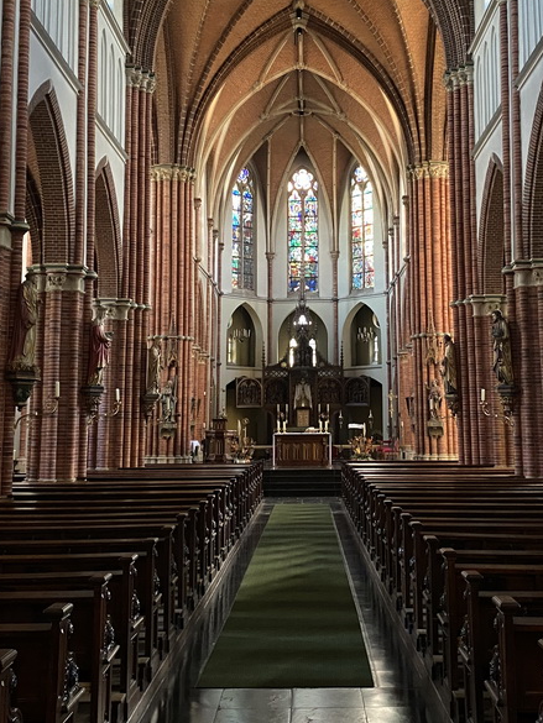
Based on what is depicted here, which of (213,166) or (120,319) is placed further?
(213,166)

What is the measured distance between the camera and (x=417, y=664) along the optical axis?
28.7 feet

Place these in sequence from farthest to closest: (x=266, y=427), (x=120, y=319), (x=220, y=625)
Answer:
(x=266, y=427) → (x=120, y=319) → (x=220, y=625)

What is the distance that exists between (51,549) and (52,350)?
13.1 meters

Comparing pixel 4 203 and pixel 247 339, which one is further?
pixel 247 339

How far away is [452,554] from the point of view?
7.06 m

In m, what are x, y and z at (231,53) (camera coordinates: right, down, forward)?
(-1.50, -11.57, 37.37)

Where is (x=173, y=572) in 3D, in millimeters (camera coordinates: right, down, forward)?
(-975, 2106, 10343)

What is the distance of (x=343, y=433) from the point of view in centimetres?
5145

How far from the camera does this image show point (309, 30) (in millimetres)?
38603

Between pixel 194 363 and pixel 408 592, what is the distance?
100.0 feet

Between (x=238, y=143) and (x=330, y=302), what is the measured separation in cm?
1107

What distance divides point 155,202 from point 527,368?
19.7 m

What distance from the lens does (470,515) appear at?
11012 millimetres

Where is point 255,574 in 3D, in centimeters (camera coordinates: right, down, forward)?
(-22, 300, 1459)

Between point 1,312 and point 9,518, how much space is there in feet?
18.2

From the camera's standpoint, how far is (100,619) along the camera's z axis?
6.08 m

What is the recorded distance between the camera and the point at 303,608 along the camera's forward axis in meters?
11.7

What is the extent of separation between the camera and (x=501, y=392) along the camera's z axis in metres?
20.7

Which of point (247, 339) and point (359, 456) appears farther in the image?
point (247, 339)

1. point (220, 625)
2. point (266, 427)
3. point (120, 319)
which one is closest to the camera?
point (220, 625)

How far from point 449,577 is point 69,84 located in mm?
16451

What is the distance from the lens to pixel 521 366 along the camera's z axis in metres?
20.9
